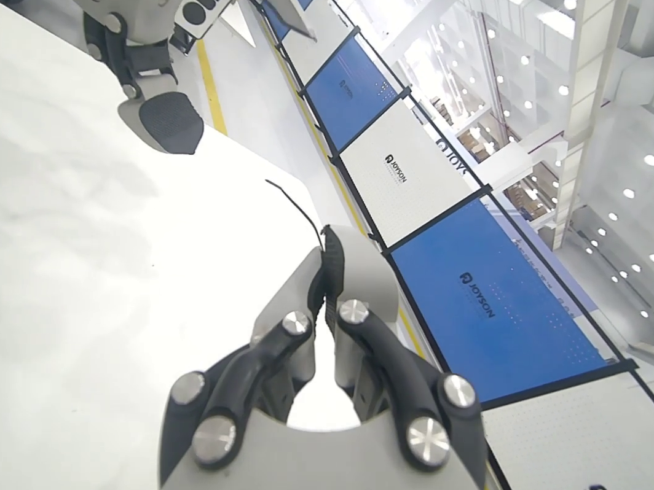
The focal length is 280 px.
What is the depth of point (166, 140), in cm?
19.7
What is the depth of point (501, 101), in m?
4.673
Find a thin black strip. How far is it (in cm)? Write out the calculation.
Pixel: (401, 95)
Endpoints: (339, 149), (409, 88)
Span in the image = sqrt((409 - 339)^2 + (149 - 88)^2) = 93 px
Physical span ≈ 90.6 cm
Depth = focal length * physical span / span in the image = 280 * 90.6 / 93 = 272.8 cm
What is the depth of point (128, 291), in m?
0.267
